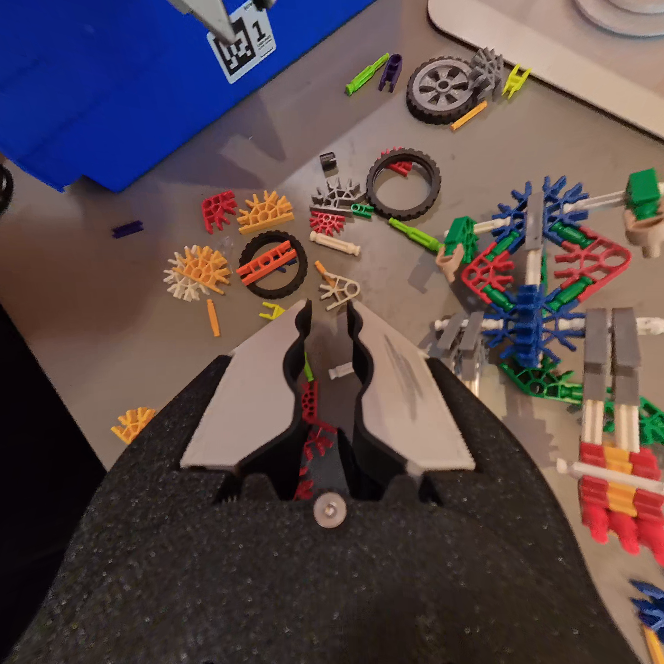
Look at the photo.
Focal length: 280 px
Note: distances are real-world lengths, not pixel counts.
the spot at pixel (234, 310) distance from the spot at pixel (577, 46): 27 cm
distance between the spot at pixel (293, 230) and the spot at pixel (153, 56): 12 cm
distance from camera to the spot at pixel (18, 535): 16 cm
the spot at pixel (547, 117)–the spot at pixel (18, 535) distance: 40 cm
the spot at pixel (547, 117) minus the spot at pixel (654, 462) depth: 8 cm
